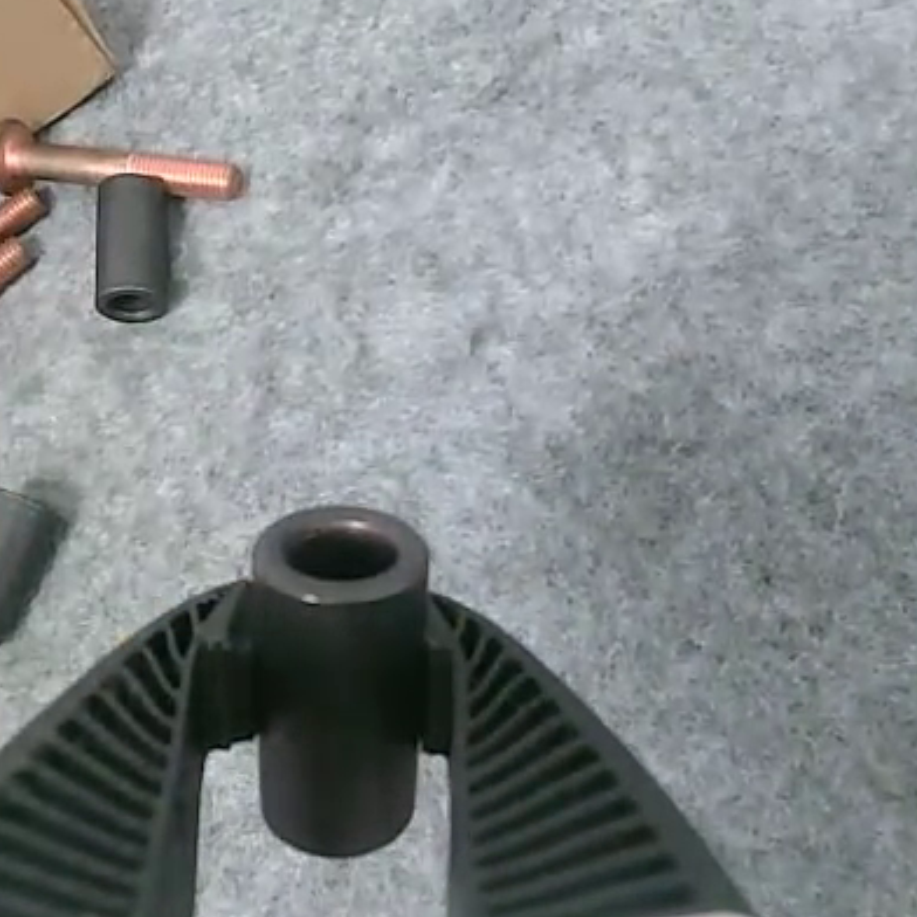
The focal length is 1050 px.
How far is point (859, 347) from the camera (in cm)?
21.9
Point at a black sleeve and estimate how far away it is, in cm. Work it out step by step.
Position in the image: (335, 702)
Opposite edges: (312, 511), (312, 855)
Apparent size = 855 - 511 = 344 px
Real size ~ 4.2 cm
Depth = focal length * real size / apparent size = 1050 * 4.2 / 344 = 12.8 cm
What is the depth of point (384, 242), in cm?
25.9
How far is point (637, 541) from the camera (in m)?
0.219
